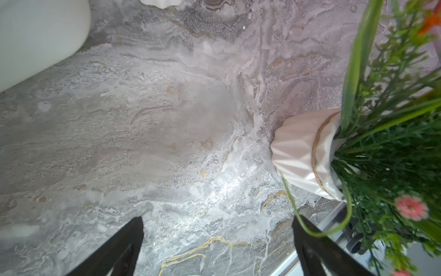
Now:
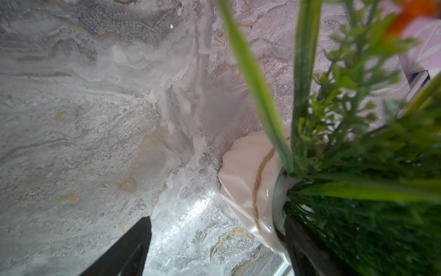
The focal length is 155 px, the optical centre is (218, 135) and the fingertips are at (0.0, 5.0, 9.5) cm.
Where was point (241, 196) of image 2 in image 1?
[299, 152]
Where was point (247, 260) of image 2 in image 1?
[288, 219]
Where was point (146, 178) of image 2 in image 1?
[219, 141]
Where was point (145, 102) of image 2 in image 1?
[222, 84]
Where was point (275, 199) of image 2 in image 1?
[330, 152]
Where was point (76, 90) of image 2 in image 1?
[180, 72]
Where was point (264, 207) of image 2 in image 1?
[323, 155]
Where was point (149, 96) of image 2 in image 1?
[225, 80]
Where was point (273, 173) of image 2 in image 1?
[331, 131]
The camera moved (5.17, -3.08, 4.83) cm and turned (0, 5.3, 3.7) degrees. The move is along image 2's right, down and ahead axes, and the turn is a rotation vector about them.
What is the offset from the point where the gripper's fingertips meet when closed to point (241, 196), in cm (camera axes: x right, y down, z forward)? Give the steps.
In image 1: (299, 152)
Lens distortion: small
Corrected for the turn = (299, 152) rotated by (0, -5.3, -3.7) degrees = (282, 147)
Parallax in y = 147 - 196 = -49 px
Pixels from centre = 147 - 135 = 12 px
Depth = (focal length · move down - pixels from centre · move ahead) / parallax = (155 · (-3.08) - 12 · 4.83) / (-49) = (-477.4 - 57.96) / (-49) = -535.36 / (-49) = 10.9 cm
Right of the camera ≈ 1.6 cm
Down from the camera ≈ 4.0 cm
Offset = (right, down, depth) - fingertips = (1.6, 4.0, 10.9) - (0.0, 5.0, 9.5) = (1.6, -1.0, 1.4) cm
Is that point where the fingertips would close? no
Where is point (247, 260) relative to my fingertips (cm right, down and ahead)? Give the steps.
In image 1: (288, 219)
Lens distortion: small
Corrected for the turn = (288, 219) rotated by (0, -5.3, -3.7) degrees = (276, 212)
Parallax in y = 212 - 260 = -48 px
Pixels from centre = 212 - 135 = 77 px
Depth = (focal length · move down - pixels from centre · move ahead) / parallax = (155 · (-3.08) - 77 · 4.83) / (-48) = (-477.4 - 371.91) / (-48) = -849.31 / (-48) = 17.7 cm
Right of the camera ≈ 3.3 cm
Down from the camera ≈ 13.4 cm
Offset = (right, down, depth) - fingertips = (3.3, 13.4, 17.7) - (0.0, 5.0, 9.5) = (3.3, 8.4, 8.2) cm
Is that point where the fingertips would close? no
